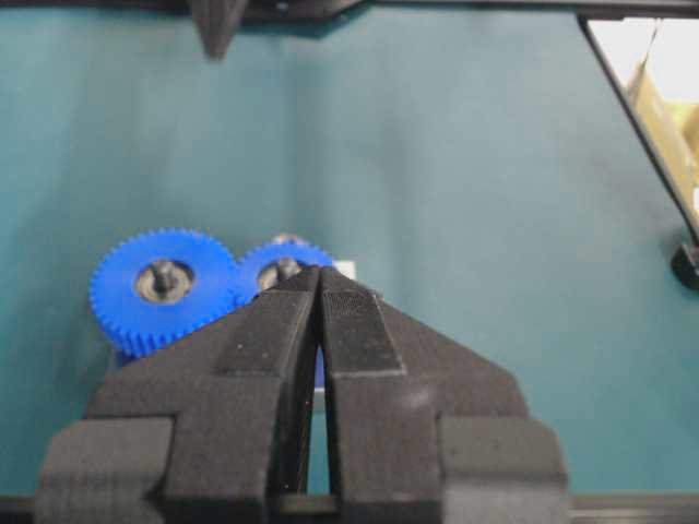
Question: What's the range from the camera to the spot at (446,322)?
(A) 47.2 cm
(B) 30.9 cm
(C) 20.3 cm
Answer: A

Question: Work out how far the spot at (578,456) is from the camera's viewpoint.
(A) 40.7 cm
(B) 59.6 cm
(C) 27.8 cm
(D) 18.9 cm
Answer: A

Question: By what amount is the spot at (309,54) deeper than the spot at (425,320)?
(A) 23.1 cm
(B) 47.2 cm
Answer: A

Question: Compute the depth of the spot at (282,153) in camera coordinates.
(A) 282.6 cm
(B) 27.0 cm
(C) 129.2 cm
(D) 59.1 cm
Answer: D

Question: Depth to the spot at (89,175), please.
(A) 56.2 cm
(B) 95.1 cm
Answer: A

